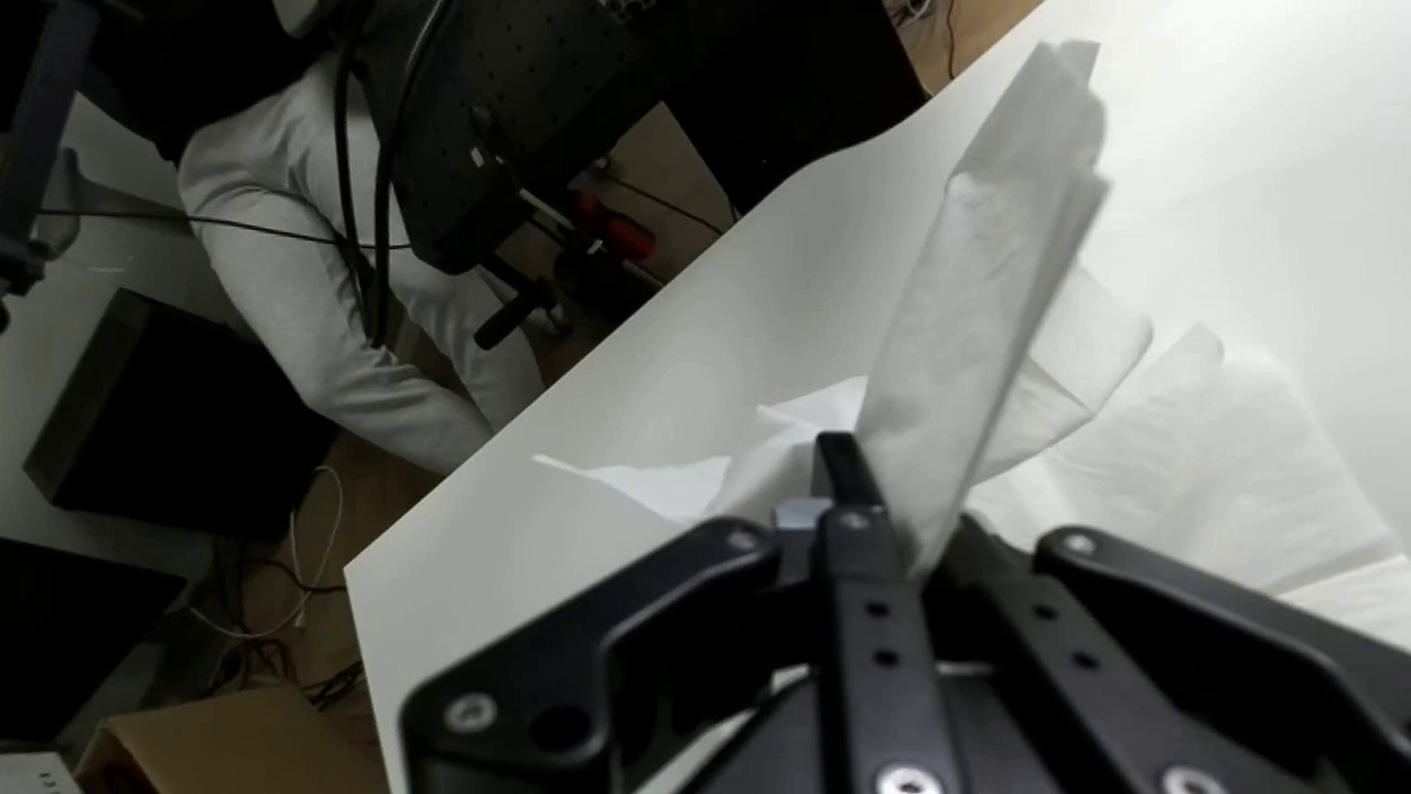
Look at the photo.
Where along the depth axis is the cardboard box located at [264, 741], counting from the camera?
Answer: 1282 millimeters
